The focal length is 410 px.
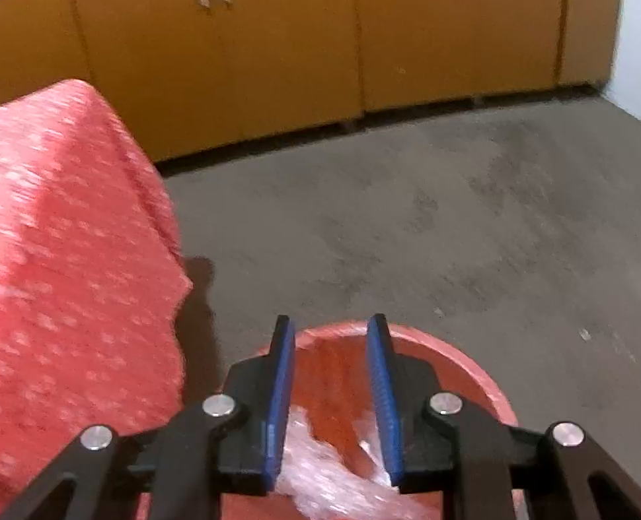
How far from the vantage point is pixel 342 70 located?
109.0 cm

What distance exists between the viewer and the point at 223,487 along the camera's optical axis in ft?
0.224

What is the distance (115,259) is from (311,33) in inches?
34.17

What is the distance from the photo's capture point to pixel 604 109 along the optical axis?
126.9cm

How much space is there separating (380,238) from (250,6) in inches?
27.04

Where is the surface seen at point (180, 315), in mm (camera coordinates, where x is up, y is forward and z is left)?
(-117, 801, 290)

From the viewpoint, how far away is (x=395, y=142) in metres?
1.186

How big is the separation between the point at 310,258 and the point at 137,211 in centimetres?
41.3

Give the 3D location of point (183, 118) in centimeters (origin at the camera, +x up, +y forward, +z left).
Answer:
(39.9, 106.5, 39.5)

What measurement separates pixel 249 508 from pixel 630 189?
1.201 m

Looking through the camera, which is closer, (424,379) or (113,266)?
(424,379)

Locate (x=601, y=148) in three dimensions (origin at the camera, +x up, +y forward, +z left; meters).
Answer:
(0.350, 1.065, -0.925)

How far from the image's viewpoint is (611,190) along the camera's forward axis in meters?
0.914

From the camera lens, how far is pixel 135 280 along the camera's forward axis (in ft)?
1.532

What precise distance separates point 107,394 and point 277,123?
1.012 m

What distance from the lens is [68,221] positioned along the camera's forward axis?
12.21 inches

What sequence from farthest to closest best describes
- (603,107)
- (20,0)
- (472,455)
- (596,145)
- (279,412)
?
(603,107) → (596,145) → (20,0) → (279,412) → (472,455)

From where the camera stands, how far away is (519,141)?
44.62 inches

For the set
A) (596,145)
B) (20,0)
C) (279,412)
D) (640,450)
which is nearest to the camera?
(279,412)

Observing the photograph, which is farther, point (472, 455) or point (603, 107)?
point (603, 107)

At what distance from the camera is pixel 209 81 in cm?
101.4

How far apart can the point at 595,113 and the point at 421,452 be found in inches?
66.62

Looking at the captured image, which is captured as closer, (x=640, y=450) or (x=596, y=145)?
(x=640, y=450)
